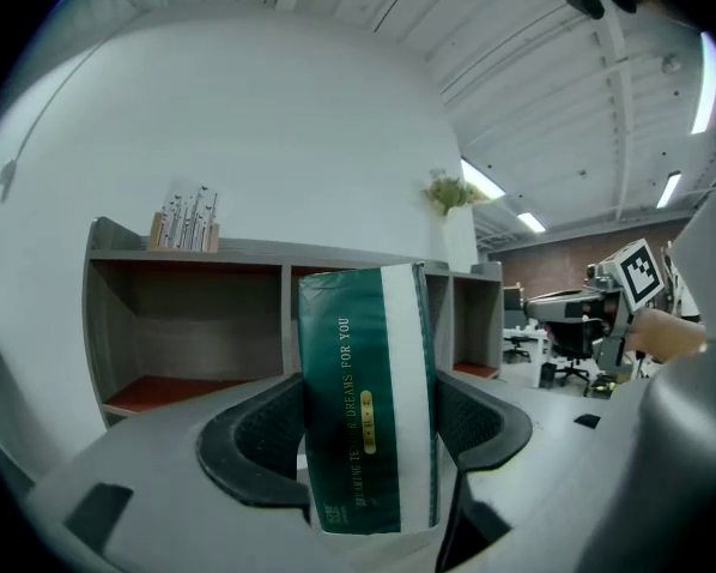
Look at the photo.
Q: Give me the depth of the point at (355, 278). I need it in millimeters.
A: roughly 103 millimeters
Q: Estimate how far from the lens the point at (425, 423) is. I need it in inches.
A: roughly 3.3 inches
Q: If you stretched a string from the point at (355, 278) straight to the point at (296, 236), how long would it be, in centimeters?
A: roughly 30.7 centimeters
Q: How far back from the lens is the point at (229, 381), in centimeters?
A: roughly 28.7 centimeters
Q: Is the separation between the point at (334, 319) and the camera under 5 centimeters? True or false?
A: false
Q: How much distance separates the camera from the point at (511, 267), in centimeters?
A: roughly 383.6 centimeters
